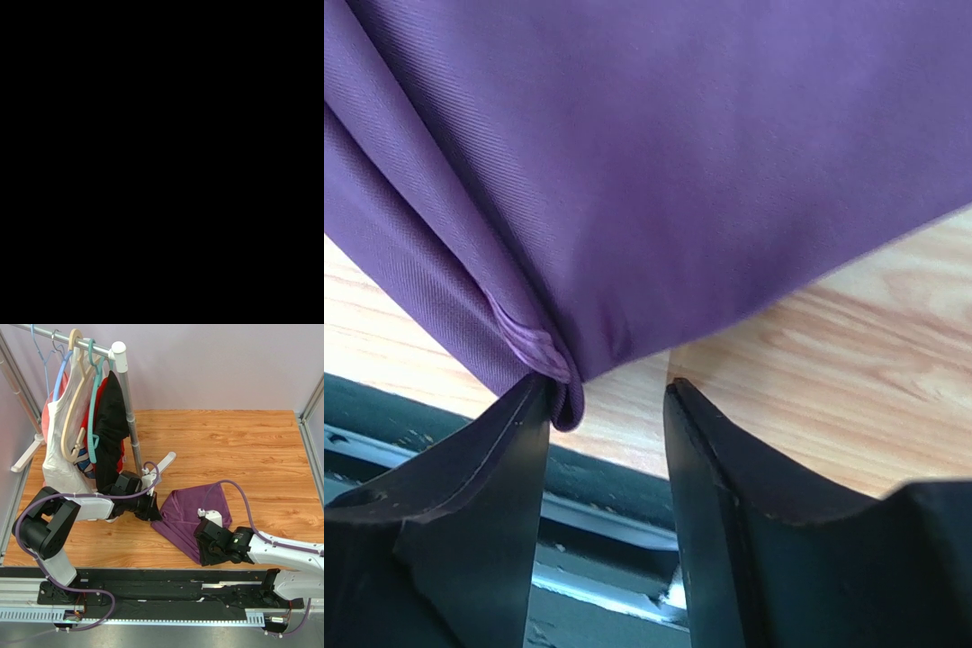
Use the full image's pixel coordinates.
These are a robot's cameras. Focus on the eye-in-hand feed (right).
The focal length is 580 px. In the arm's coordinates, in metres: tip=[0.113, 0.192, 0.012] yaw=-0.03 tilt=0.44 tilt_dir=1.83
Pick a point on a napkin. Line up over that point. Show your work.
Napkin: at (690, 162)
Going straight down, the gripper lands at: (610, 381)
Error right in the picture ≈ 0.018 m
Error up in the picture ≈ 0.058 m
Picture right, in the arm's axes = (cos(yaw), sin(yaw)) = (cos(-0.03), sin(-0.03)) = (1.000, -0.030)
Picture up, in the arm's axes = (-sin(yaw), cos(yaw)) = (0.030, 1.000)
Move = error right · picture right + error up · picture up = 0.018 · (1.000, -0.030) + 0.058 · (0.030, 1.000) = (0.020, 0.057) m
New position = tip + move = (0.113, 0.192) + (0.020, 0.057) = (0.133, 0.249) m
Distance to move = √(0.020² + 0.057²) = 0.060 m
Lined up before moving (within 0.02 m)? 0.060 ≥ 0.02, so no
